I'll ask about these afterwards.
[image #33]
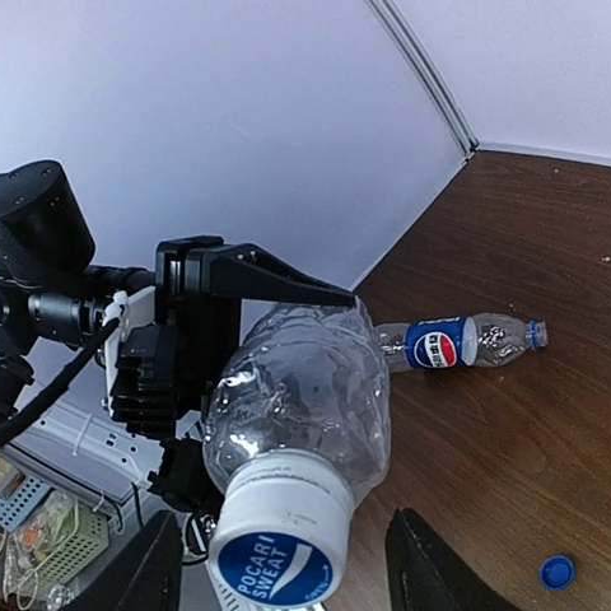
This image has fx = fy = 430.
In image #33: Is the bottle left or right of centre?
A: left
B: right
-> B
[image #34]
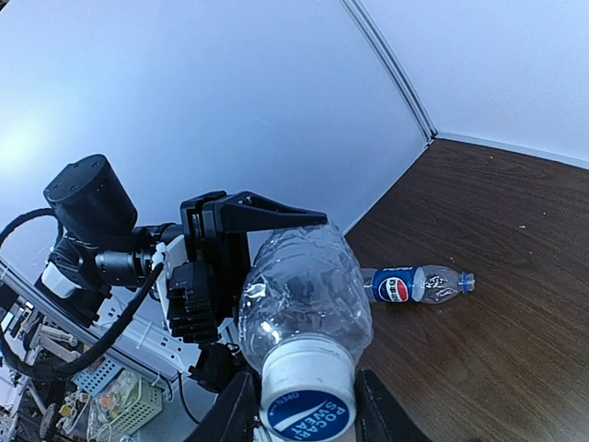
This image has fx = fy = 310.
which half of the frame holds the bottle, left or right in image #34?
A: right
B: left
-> A
